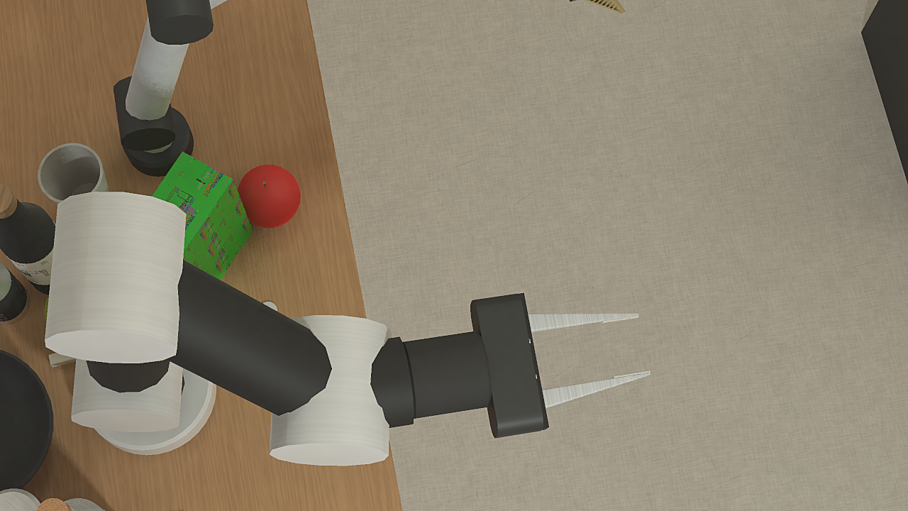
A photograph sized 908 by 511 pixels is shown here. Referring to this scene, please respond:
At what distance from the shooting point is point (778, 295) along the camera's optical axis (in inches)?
106.09

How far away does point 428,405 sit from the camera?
142.6 cm

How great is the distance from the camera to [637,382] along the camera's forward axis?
2.647 meters

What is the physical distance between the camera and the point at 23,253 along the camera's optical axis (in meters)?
1.598

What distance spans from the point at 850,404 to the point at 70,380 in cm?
144.0

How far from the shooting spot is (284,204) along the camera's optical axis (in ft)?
5.603

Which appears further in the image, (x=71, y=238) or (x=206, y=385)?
(x=206, y=385)

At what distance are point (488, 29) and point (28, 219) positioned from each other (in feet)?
4.672

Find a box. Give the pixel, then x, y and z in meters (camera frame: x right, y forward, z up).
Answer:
(206, 213), at (-0.253, 1.590, 0.042)

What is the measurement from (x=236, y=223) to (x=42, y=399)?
0.279 m

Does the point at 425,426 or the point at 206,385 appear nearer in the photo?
the point at 206,385

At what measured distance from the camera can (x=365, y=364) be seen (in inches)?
55.28

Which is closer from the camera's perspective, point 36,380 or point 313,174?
point 36,380

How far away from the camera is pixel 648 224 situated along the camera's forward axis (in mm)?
2736

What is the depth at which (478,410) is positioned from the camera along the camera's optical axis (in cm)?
263.4

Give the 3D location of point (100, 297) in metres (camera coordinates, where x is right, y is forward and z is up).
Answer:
(-0.283, 1.246, -0.034)

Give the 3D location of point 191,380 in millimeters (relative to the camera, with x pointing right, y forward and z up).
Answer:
(-282, 1667, -133)

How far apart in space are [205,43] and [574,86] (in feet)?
3.660
